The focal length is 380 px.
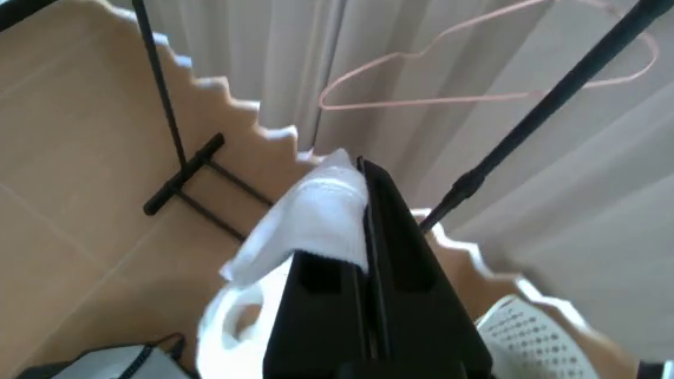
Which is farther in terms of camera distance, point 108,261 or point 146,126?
point 146,126

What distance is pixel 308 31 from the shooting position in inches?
43.12

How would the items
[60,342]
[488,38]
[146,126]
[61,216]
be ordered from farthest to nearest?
1. [146,126]
2. [61,216]
3. [60,342]
4. [488,38]

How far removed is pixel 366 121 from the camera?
124.3 cm

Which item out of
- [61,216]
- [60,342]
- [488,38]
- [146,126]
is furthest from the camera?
[146,126]

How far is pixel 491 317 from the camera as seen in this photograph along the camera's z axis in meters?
1.05

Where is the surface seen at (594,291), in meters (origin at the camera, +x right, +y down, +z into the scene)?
(0.819, 0.323, 1.237)

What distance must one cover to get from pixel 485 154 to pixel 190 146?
41.52 inches

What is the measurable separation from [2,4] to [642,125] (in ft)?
7.14

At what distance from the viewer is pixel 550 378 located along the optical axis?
114.7 centimetres

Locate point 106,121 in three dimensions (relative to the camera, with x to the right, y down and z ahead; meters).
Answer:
(-0.898, -0.267, 1.455)

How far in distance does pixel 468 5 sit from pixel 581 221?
0.65m

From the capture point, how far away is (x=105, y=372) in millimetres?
874

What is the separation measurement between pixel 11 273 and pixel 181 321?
21.82 inches

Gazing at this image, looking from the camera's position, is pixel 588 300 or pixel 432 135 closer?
pixel 432 135

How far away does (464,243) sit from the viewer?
57.31 inches

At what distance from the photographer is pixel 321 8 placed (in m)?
0.98

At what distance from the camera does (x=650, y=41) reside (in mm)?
653

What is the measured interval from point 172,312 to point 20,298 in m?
0.46

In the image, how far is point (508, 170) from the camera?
107.0 cm

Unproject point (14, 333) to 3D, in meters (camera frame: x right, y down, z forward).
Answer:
(-0.952, 0.426, 1.085)

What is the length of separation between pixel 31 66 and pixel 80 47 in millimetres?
202

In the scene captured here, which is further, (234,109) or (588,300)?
(234,109)
